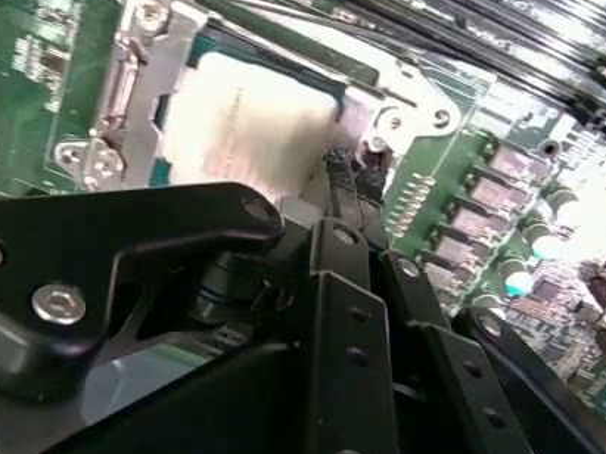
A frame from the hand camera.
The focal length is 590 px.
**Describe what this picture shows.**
A black robotic gripper reaches over a circuit board toward a processor seated in a metal-framed socket.

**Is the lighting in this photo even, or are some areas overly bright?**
Some areas are overly bright, especially toward the right side, while the black parts in front are quite dark.

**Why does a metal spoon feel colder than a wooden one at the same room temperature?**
Metal conducts heat away from your hand faster than wood does.

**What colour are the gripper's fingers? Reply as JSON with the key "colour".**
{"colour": "black"}

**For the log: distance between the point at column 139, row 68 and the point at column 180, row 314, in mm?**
79

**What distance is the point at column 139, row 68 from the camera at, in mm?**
155

